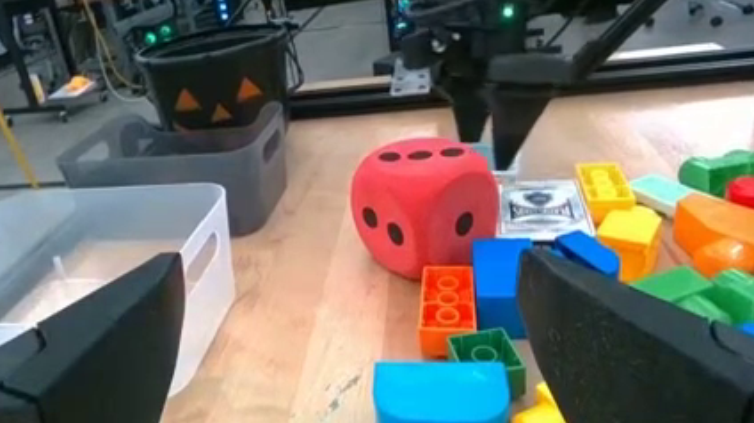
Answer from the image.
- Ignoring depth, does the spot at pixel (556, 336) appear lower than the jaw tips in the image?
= yes
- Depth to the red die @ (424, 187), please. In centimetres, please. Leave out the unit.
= 36.7
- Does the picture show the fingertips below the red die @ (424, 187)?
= yes
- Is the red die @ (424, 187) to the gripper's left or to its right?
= right
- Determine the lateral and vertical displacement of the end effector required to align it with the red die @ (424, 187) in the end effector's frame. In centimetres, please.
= right by 7.2 and down by 8.0
